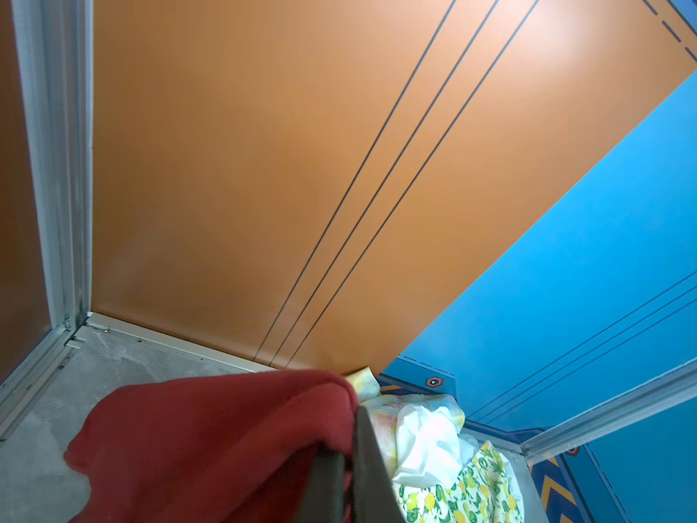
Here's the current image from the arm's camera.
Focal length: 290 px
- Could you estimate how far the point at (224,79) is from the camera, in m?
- Somewhere near 0.334 metres.
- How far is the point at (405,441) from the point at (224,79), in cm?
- Around 59.2 centimetres, point to point.
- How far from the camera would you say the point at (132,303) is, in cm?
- Somewhere near 55.8 centimetres.
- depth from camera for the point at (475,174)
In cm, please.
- I'd estimate 39.8 centimetres.
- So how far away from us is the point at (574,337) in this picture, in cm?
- Close to 61.5 centimetres.
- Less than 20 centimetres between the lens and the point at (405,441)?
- No.
